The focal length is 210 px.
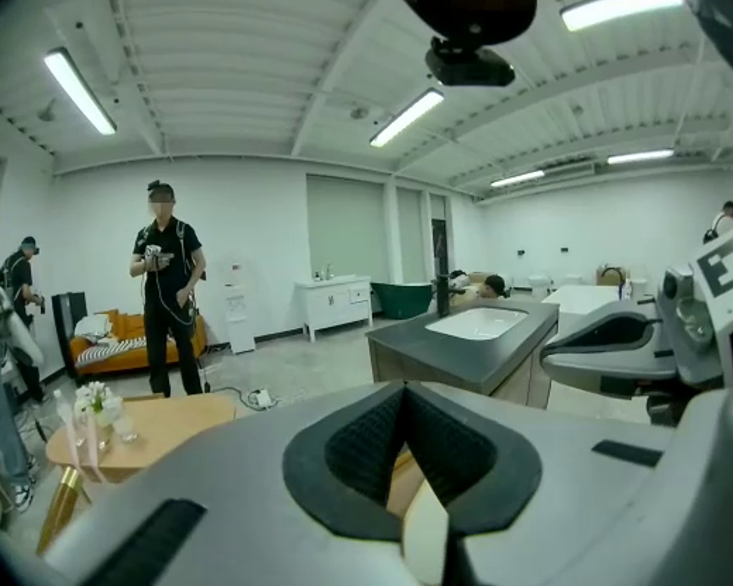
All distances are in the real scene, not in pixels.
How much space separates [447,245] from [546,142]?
296.1 cm

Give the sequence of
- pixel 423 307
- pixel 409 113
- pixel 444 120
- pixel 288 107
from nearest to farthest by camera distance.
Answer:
1. pixel 409 113
2. pixel 288 107
3. pixel 444 120
4. pixel 423 307

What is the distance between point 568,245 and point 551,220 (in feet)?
2.175

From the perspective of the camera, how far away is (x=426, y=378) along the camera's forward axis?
21.46 inches

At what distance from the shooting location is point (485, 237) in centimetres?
490.5

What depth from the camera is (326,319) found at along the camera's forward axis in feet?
9.646

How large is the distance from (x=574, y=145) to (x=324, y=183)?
4.125 m

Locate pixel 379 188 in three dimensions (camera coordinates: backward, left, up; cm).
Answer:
(-376.3, -21.4, 198.9)

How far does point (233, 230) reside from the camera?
263.9cm

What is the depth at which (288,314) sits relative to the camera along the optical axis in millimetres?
3087

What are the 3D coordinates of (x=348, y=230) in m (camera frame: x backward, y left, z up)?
(-3.538, 0.312, 1.059)

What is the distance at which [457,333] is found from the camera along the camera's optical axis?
0.772 metres

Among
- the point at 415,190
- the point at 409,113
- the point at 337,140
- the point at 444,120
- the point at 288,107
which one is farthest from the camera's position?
the point at 415,190

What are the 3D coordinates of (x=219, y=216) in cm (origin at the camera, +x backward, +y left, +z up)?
(-253.2, 199.1, 98.3)

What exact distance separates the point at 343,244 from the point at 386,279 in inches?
42.46

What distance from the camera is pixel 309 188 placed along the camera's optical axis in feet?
10.270

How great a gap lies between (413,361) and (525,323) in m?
0.453

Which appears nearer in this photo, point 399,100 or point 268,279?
point 399,100

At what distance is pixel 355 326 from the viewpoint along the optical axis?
3335 mm

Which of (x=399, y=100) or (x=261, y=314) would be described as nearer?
(x=399, y=100)

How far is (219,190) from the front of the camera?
2.484 m

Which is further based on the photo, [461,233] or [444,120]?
[461,233]

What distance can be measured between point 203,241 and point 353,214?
228.9cm
